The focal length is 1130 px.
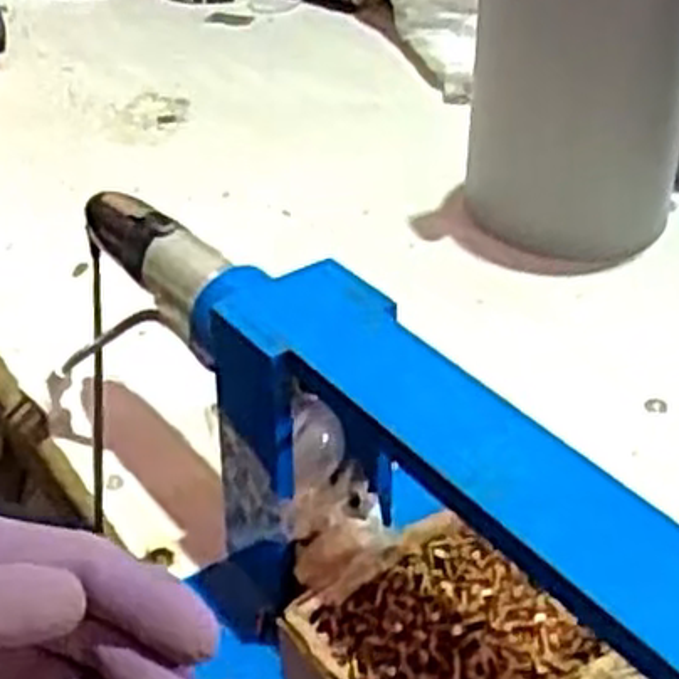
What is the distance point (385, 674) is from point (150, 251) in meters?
0.245

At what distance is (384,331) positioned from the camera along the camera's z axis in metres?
0.493

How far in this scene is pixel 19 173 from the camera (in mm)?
1018

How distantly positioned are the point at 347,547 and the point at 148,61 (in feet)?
2.494

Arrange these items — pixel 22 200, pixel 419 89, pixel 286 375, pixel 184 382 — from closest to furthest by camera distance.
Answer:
pixel 286 375
pixel 184 382
pixel 22 200
pixel 419 89

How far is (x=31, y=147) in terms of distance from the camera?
41.54 inches

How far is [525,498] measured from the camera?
1.369 ft

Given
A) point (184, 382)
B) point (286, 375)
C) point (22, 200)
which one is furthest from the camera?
point (22, 200)

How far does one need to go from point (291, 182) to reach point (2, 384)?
327mm

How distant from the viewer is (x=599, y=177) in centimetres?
86.7

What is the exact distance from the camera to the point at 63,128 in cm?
108.6

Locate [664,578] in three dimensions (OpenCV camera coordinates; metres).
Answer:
(0.107, 0.078, 0.385)

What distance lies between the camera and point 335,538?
0.551 meters

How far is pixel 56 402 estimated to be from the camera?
70.0 centimetres

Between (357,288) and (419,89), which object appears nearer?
(357,288)

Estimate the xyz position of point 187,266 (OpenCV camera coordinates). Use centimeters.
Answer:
(-7.8, -3.8, 57.6)

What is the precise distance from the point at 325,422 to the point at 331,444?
1.2cm

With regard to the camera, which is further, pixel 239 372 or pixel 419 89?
pixel 419 89

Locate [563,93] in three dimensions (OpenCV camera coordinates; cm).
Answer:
(16.7, -18.4, 83.8)

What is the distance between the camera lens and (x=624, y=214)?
0.879 metres

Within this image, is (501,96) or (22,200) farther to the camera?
(22,200)

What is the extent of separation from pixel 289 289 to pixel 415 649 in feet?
0.552

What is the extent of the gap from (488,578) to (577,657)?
0.054m
